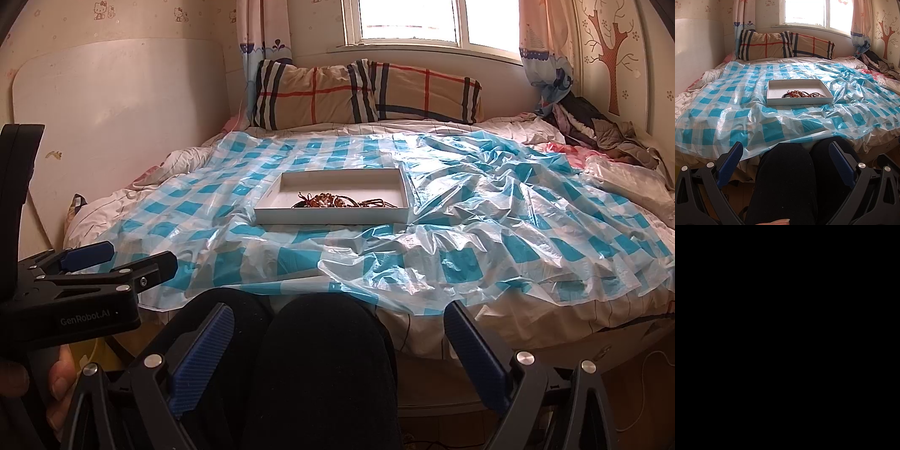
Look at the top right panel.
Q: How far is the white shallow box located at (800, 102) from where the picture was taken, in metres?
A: 0.441
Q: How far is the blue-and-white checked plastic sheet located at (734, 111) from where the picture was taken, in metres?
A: 0.384
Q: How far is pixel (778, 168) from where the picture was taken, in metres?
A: 0.192
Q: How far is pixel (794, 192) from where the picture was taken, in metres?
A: 0.148
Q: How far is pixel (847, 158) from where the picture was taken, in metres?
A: 0.074
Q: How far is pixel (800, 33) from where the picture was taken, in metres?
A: 1.085
